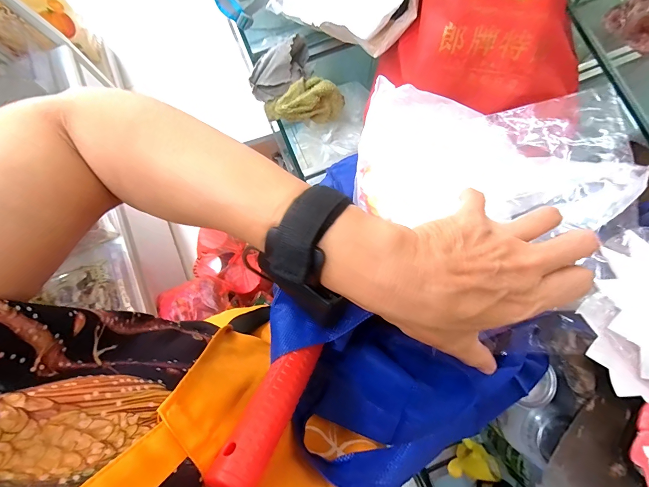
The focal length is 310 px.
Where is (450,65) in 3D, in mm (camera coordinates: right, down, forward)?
(145, -205, 358)

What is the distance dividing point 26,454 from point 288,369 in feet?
0.405

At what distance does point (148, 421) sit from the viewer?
15.7 centimetres

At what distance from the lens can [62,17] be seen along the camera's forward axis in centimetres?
115.7

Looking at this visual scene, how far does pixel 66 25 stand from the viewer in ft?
3.851

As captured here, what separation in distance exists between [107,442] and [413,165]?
0.289m

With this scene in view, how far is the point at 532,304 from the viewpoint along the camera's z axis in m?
0.188

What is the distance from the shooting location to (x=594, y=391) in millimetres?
286

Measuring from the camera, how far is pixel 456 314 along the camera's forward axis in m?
0.179

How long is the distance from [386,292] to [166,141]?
0.490 ft

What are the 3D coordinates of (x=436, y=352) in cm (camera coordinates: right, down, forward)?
(8.9, 8.8, 24.9)

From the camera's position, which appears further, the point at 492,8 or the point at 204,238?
the point at 204,238

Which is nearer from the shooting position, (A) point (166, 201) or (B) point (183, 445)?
(B) point (183, 445)

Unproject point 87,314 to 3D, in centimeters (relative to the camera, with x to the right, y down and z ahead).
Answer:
(-14.2, 4.2, 18.6)

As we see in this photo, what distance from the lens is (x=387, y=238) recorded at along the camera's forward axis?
0.569 ft

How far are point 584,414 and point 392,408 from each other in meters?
0.192

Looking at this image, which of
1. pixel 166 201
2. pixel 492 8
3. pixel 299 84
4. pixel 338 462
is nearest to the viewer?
pixel 166 201

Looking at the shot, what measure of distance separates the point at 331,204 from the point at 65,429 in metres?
0.159

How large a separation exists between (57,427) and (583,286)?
11.10 inches

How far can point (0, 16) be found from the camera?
3.372 ft

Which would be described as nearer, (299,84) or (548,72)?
(548,72)

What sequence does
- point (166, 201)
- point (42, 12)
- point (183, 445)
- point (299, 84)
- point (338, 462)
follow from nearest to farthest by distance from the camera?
1. point (183, 445)
2. point (166, 201)
3. point (338, 462)
4. point (299, 84)
5. point (42, 12)

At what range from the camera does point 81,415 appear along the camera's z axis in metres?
0.139
